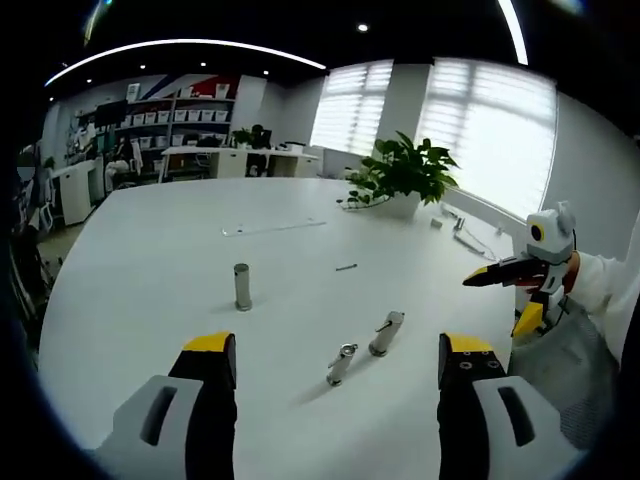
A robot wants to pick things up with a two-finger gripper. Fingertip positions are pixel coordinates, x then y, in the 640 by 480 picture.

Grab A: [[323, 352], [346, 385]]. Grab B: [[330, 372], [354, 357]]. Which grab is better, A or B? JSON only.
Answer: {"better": "A", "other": "finger_hits_object"}

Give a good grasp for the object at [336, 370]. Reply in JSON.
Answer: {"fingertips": [[328, 354], [346, 379]]}

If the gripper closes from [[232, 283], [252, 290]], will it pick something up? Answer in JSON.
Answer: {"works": true}

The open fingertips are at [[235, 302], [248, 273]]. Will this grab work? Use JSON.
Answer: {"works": true}

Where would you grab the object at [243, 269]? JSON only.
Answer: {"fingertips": [[227, 287], [257, 286]]}

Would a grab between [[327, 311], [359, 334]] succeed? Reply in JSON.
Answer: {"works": false, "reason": "misses"}

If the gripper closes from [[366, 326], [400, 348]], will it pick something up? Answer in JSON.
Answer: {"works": true}

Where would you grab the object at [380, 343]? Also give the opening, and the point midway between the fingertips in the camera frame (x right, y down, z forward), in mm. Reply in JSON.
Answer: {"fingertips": [[381, 315], [396, 353]], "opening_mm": 62, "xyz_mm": [65, 108, 236]}

